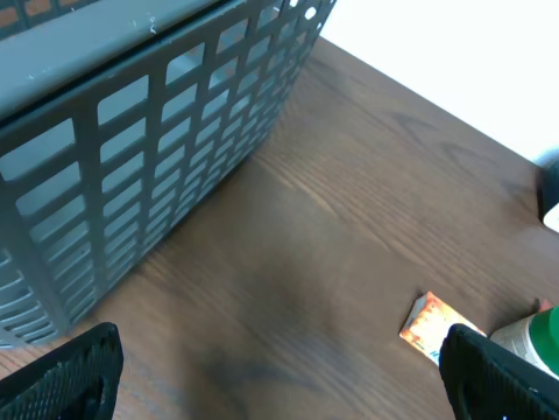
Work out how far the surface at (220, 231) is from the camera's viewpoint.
Looking through the camera, the surface at (220, 231) is about 0.391 m away.
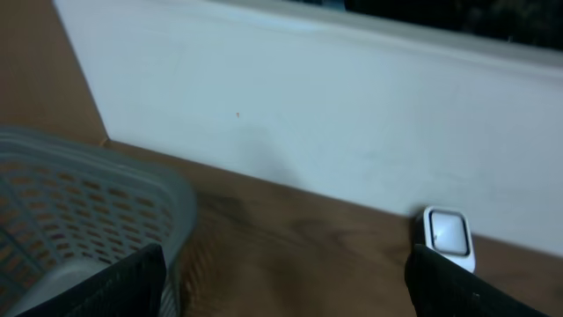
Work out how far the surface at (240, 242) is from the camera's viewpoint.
Looking through the camera, the surface at (240, 242) is about 0.553 m away.
